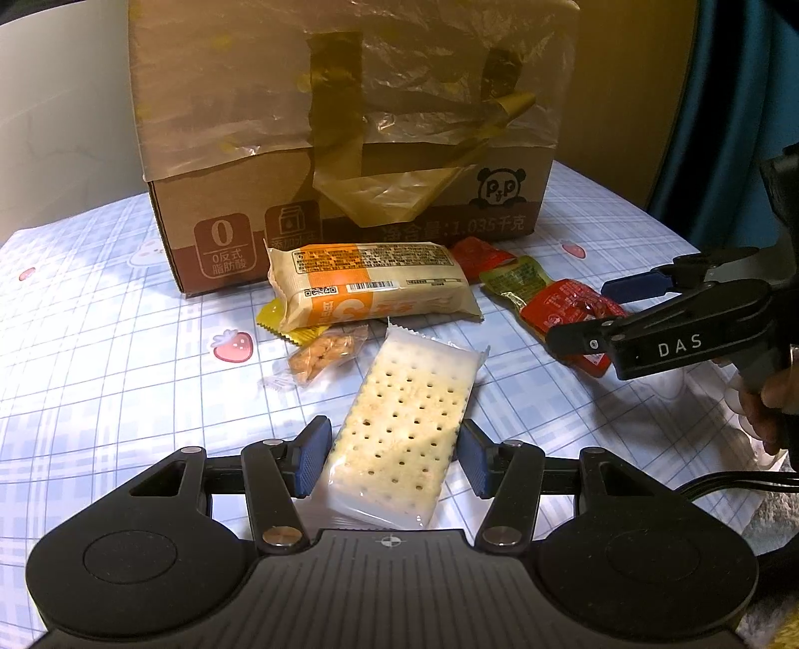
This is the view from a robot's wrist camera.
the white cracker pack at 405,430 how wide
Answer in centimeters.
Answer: 4.4
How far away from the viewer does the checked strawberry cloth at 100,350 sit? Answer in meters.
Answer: 0.187
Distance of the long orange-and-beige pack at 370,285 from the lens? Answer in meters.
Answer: 0.191
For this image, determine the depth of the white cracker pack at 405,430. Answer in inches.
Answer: 5.6
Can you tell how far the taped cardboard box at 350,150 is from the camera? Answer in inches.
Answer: 7.6
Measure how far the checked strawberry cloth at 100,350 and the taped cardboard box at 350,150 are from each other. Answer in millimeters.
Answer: 203
